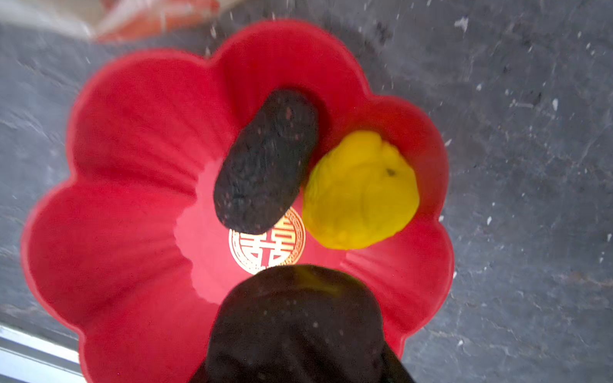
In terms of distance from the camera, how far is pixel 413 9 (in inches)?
7.50

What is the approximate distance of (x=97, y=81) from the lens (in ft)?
0.400

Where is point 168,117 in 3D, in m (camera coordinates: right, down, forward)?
(-0.080, -0.040, 0.152)

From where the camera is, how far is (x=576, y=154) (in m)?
0.244

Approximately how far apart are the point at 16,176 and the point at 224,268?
0.146 metres

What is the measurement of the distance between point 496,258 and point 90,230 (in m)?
0.334

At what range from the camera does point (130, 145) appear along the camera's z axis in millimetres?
149

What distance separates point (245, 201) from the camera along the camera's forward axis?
145 mm

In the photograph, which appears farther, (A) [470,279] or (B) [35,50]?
(A) [470,279]

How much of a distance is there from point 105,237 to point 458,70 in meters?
0.274

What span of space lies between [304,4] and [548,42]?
0.653ft

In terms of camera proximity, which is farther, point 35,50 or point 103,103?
point 35,50

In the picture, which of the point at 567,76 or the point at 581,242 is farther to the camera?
the point at 581,242

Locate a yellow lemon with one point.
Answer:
(363, 191)

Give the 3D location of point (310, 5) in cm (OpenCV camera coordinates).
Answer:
(0.3, -11.6, 17.9)

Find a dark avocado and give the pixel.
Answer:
(294, 323)

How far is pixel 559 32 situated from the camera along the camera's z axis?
8.44 inches

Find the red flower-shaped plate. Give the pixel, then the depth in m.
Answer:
[130, 211], 0.167 m

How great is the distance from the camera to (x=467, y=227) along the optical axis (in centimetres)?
24.0

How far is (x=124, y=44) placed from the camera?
16.5 cm
